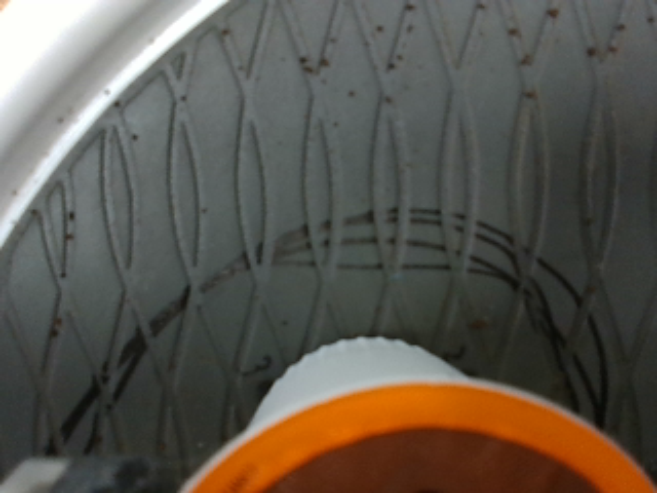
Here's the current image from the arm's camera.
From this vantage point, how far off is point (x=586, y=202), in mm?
91 millimetres

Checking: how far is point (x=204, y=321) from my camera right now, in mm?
97 millimetres

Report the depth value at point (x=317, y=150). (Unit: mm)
92 millimetres

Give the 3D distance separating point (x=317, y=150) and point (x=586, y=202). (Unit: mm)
40 millimetres

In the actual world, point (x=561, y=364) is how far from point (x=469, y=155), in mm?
34 millimetres

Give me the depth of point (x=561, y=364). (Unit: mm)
95 millimetres

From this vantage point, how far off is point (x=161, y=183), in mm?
94 millimetres

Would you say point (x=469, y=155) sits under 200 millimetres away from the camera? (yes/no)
yes

